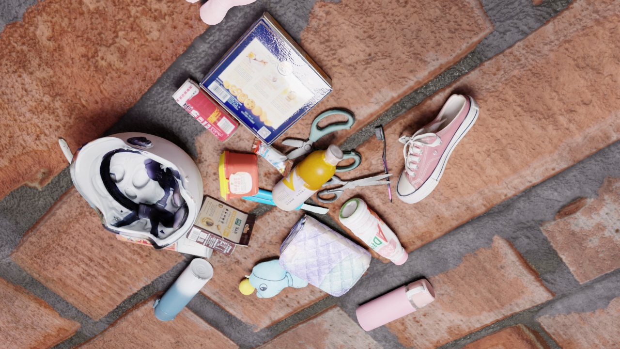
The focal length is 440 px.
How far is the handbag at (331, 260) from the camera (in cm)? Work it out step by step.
Opposite edges: (286, 236), (358, 280)
True size parallel to the image plane ~ 19.6 cm
Apparent size = sqrt((358 - 286)**2 + (280 - 236)**2) = 84 px
Depth = focal length * true size / apparent size = 440 * 19.6 / 84 = 102.7 cm
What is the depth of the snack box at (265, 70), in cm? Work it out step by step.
Opposite edges: (231, 47), (301, 117)
True size parallel to the image plane ~ 18.7 cm
Apparent size = sqrt((301 - 231)**2 + (117 - 47)**2) = 99 px
Depth = focal length * true size / apparent size = 440 * 18.7 / 99 = 83.1 cm
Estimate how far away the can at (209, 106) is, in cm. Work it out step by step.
Opposite edges: (180, 86), (232, 134)
True size parallel to the image plane ~ 13.9 cm
Apparent size = sqrt((232 - 180)**2 + (134 - 86)**2) = 71 px
Depth = focal length * true size / apparent size = 440 * 13.9 / 71 = 86.1 cm
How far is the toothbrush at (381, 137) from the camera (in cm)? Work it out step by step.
Opposite edges: (376, 125), (391, 202)
True size parallel to the image plane ~ 16.3 cm
Apparent size = sqrt((391 - 376)**2 + (202 - 125)**2) = 78 px
Depth = focal length * true size / apparent size = 440 * 16.3 / 78 = 91.9 cm
